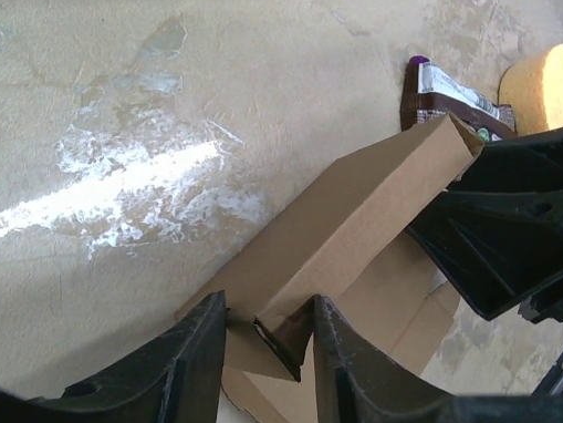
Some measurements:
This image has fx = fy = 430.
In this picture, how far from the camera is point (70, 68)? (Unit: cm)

Roughly 18.5 centimetres.

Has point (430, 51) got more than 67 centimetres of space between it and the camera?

Nope.

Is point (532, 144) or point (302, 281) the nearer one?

Point (302, 281).

